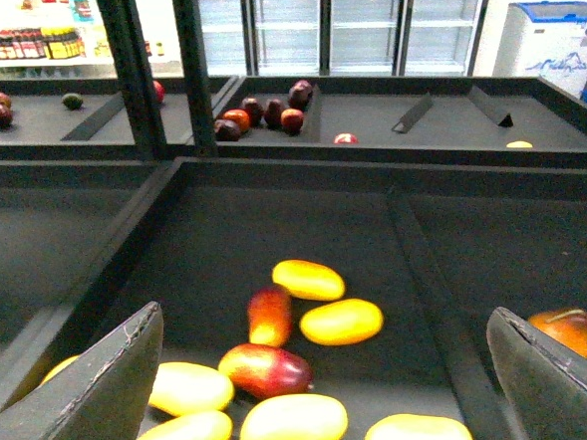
Along the viewing direction, how far away is the spot at (56, 335)? (Unit: inches) Round it.

about 20 inches

Camera-wise, the spot at (164, 176) or the spot at (311, 306), which is closer?

the spot at (311, 306)

Camera-to-spot at (135, 267) range? (Unit: inches) Round it.

about 28 inches

I want to know how far the spot at (413, 303) is from the camera. (Unit: inches) Round it.

about 25 inches

How far is the spot at (226, 409) from the spot at (379, 338)? (Unit: inches) Round it.

about 9 inches

Could you estimate how far the spot at (379, 338) is from the camera? (Unit: inches) Round it.

about 23 inches

